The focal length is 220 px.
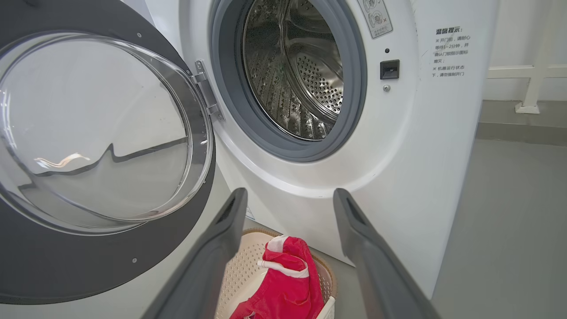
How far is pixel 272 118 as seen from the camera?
56.4 centimetres

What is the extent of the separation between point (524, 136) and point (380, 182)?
862 millimetres

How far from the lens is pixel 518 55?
0.76m

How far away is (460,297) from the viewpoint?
433 mm

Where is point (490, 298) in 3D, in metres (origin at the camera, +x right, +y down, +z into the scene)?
(0.425, 0.288, 0.416)

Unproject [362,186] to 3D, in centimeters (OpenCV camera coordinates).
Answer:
(13.7, 5.0, 37.1)

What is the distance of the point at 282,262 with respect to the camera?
43.3 cm

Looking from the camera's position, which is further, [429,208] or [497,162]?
[497,162]

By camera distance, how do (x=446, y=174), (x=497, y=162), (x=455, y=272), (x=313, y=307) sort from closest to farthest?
(x=446, y=174)
(x=313, y=307)
(x=455, y=272)
(x=497, y=162)

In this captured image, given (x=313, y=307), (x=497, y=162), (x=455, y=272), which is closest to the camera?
(x=313, y=307)

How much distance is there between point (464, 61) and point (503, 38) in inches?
35.98

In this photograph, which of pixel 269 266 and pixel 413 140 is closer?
pixel 413 140

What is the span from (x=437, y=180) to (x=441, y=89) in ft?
0.41

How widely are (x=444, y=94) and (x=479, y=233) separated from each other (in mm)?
523

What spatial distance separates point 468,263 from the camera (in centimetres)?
48.5

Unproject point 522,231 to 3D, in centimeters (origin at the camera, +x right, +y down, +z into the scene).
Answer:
(60.4, 18.7, 51.4)

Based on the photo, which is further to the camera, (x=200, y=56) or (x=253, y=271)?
(x=253, y=271)

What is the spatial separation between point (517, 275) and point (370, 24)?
0.60 meters

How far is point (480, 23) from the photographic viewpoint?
18.6 centimetres

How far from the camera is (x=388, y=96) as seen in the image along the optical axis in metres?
0.29

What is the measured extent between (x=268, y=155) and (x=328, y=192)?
0.17 metres

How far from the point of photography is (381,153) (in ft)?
1.08

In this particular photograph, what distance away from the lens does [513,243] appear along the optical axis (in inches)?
19.48
